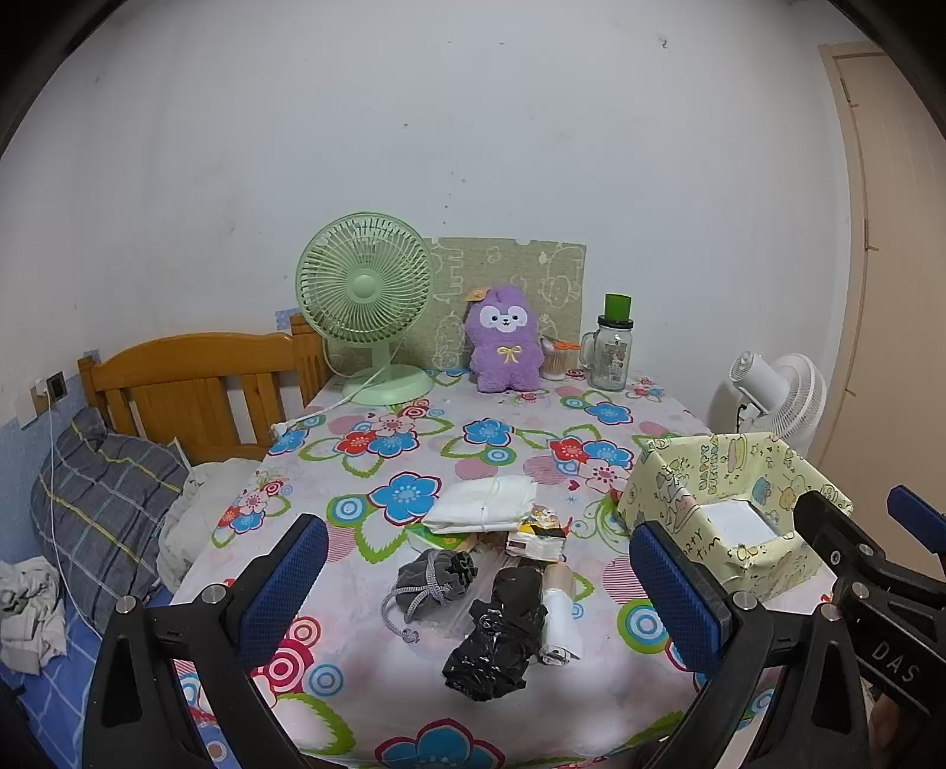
Q1. If this photo were flipped upside down, would the small printed packet at pixel column 538, row 532 appear below the purple plush toy?
A1. No.

Q2. If the arm's fingers were set just wide enough for the purple plush toy, would they be too wide for the crumpled black plastic bag at pixel column 496, row 645?
A2. Yes.

Q3. Would moving the gripper leftward in the image take it from the green desk fan toward the small printed packet at pixel column 538, row 532?
A3. No.

Q4. From the camera's view, would pushing the green lid on its right side make it slide toward the green desk fan?
A4. Yes.

